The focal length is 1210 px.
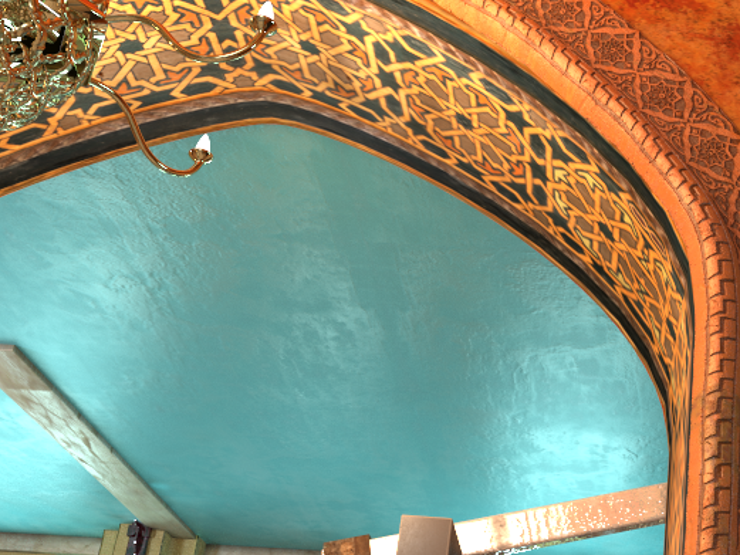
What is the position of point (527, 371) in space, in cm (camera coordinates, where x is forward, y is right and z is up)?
(729, 95, -56)

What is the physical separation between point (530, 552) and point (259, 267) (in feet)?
16.6

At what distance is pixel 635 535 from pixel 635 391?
2.95 metres

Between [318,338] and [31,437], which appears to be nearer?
[318,338]

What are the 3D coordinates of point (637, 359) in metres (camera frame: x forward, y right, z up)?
(6.95, 1.55, -0.46)

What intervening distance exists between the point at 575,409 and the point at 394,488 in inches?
89.1

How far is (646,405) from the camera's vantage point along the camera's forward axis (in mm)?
7486

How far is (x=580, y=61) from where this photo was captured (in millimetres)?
3795

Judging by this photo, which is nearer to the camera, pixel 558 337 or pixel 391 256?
pixel 391 256

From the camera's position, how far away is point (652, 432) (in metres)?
7.85

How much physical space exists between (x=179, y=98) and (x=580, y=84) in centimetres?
200

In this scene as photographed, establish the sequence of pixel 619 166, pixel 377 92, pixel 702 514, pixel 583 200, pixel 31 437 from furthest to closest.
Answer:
1. pixel 31 437
2. pixel 377 92
3. pixel 583 200
4. pixel 619 166
5. pixel 702 514

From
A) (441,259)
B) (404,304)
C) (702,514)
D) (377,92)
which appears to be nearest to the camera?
(702,514)

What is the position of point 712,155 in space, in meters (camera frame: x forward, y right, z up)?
(3.62, 1.02, 0.38)

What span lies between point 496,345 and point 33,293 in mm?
2595

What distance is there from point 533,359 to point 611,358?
470 millimetres

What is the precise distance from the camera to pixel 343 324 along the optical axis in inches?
279

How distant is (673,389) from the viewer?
4.10 meters

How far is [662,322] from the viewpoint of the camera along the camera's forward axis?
13.4 ft

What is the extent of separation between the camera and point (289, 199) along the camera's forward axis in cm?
601

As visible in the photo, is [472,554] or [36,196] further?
[36,196]

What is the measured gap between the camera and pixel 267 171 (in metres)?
5.83

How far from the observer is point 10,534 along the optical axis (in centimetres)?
1182
